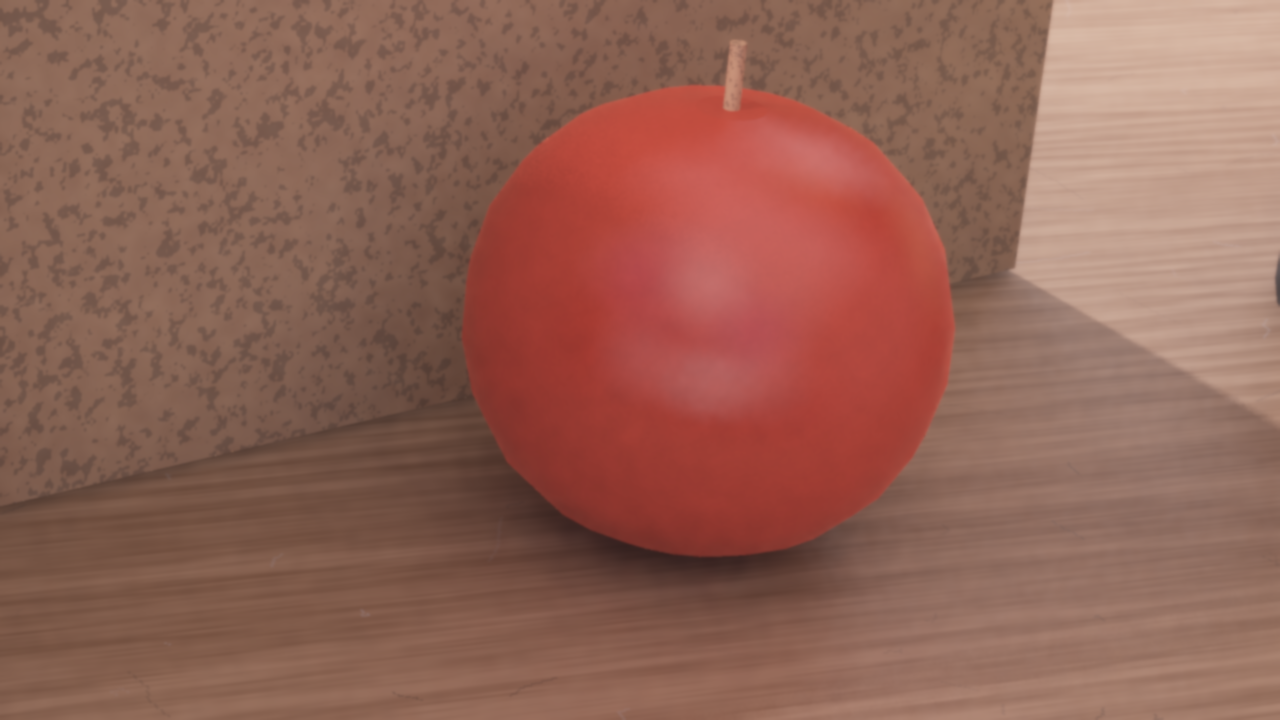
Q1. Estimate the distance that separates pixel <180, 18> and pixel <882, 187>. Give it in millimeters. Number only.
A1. 105

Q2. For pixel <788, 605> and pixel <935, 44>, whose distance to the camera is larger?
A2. pixel <935, 44>

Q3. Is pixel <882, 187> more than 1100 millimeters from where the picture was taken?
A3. No

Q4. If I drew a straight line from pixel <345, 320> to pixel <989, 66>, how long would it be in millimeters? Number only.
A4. 138

